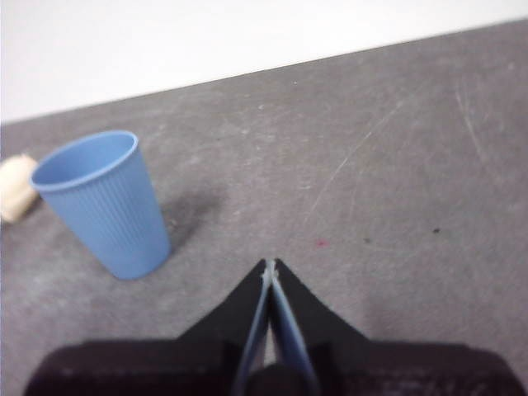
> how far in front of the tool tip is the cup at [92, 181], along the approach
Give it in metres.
Estimated 0.128 m.
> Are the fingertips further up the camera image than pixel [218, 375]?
Yes.
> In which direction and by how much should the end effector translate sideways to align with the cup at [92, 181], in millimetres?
It's 122 mm left.
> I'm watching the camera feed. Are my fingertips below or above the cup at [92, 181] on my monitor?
In the picture, the fingertips are below the cup at [92, 181].
